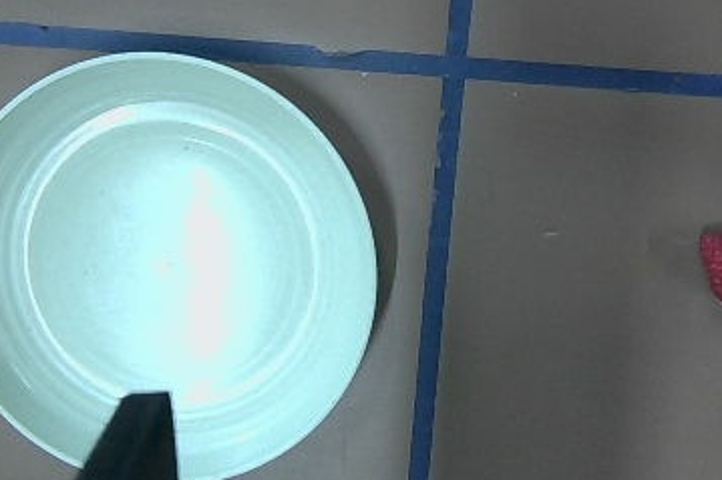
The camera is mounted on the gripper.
* **gripper tip distance to the plate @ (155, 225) (inches):** 11.8
